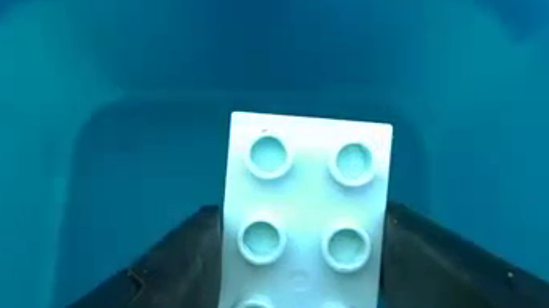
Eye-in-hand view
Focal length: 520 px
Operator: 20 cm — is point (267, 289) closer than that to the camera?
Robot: yep
